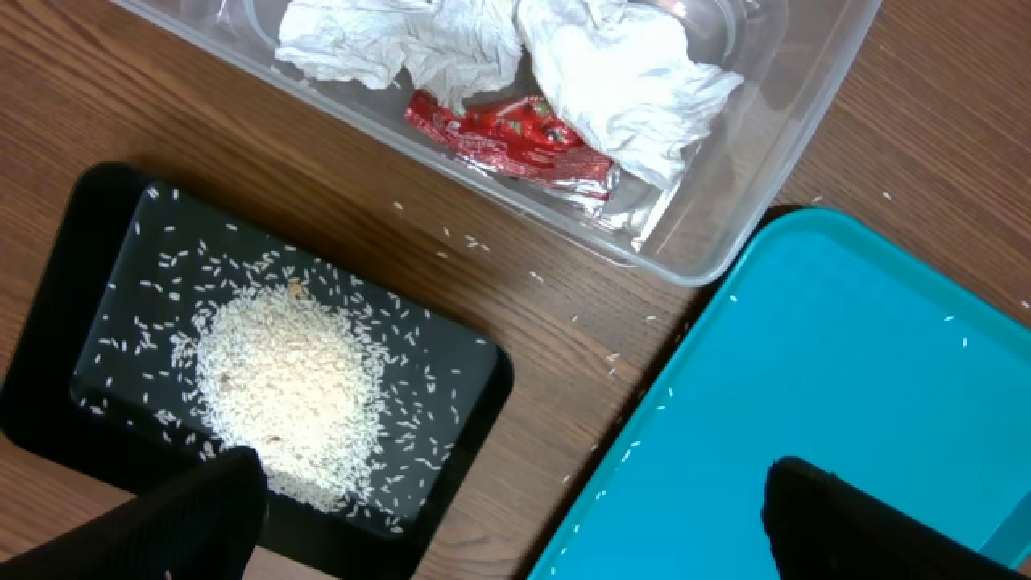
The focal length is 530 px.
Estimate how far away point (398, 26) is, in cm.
29.3
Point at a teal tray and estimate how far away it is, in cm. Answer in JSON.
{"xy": [849, 368], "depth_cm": 35.8}
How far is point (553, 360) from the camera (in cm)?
35.4
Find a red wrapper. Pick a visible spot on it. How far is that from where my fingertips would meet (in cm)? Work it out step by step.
Where the fingertips would meet: pixel (511, 476), depth ≈ 9.5 cm
Red wrapper: pixel (509, 137), depth ≈ 29.8 cm
Forward = object depth - fingertip depth = 29.8 - 9.5 = 20.3 cm
Right of the fingertips ≈ -0.3 cm
Down from the fingertips ≈ -12.1 cm
Distance = sqrt(forward^2 + right^2 + down^2) = sqrt(20.3^2 + (-0.3)^2 + (-12.1)^2) = 23.6 cm
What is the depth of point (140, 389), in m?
0.346
